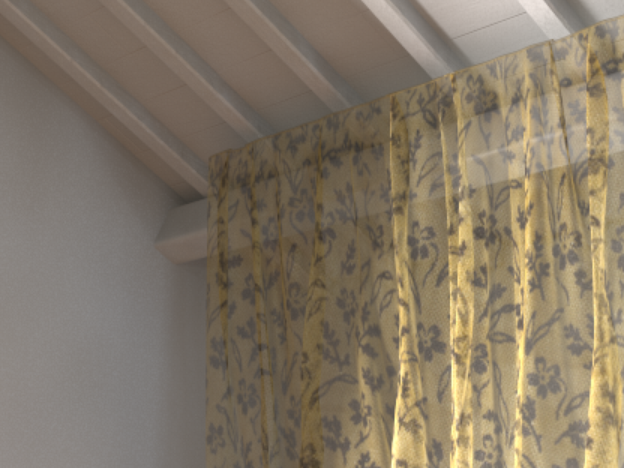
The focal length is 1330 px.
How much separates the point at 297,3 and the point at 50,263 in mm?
1374

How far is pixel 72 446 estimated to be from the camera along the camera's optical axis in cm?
477

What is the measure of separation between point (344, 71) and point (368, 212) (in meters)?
9.46

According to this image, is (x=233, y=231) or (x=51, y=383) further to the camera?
(x=233, y=231)

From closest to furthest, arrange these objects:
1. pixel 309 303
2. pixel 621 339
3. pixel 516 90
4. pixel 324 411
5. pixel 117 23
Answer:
pixel 117 23, pixel 621 339, pixel 516 90, pixel 324 411, pixel 309 303

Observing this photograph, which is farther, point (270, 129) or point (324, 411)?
point (324, 411)

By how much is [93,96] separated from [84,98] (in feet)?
0.54

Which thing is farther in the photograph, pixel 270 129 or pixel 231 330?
pixel 231 330

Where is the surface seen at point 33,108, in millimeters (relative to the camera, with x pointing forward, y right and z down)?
(4919, -1031, -464)

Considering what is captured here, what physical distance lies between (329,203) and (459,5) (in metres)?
10.6

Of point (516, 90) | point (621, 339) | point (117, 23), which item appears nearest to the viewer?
point (117, 23)

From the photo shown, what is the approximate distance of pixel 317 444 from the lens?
2318 centimetres

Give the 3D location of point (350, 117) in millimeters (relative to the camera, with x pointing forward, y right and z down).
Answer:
(14006, 385, -1193)

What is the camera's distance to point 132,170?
5.20m

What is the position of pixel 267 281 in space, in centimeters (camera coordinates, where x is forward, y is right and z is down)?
(1583, -53, 56)

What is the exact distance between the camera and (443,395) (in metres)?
14.1

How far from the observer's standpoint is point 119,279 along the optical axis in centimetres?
506

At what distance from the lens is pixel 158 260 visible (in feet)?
17.1

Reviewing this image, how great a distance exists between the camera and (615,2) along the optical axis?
3.81m

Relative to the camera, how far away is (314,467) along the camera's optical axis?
24712 millimetres

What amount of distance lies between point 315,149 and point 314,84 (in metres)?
10.5

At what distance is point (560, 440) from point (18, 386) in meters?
9.15

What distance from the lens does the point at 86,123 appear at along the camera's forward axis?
508 cm
